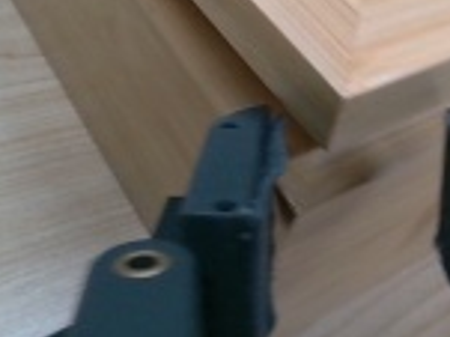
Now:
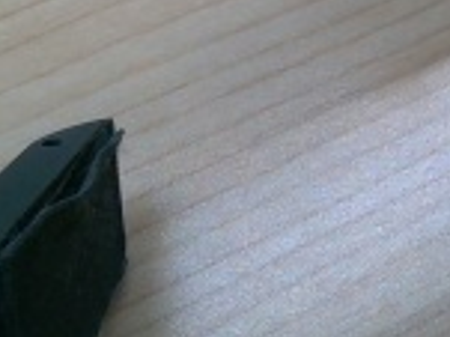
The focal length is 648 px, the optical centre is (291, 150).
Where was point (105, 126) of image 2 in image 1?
on the gripper
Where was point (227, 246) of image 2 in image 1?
out of view
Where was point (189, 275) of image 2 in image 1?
out of view
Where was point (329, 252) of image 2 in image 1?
out of view
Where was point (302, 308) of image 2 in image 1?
out of view
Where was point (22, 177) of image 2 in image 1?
on the gripper
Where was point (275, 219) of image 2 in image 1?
out of view
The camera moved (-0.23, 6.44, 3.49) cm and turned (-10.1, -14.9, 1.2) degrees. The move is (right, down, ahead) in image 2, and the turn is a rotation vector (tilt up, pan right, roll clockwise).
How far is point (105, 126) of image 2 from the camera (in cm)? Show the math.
In image 1: it moves with the camera, so can't triangulate
Depth ≈ 8.8 cm
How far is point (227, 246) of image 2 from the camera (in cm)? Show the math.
In image 1: out of view, so can't triangulate
Depth ≈ 10.5 cm
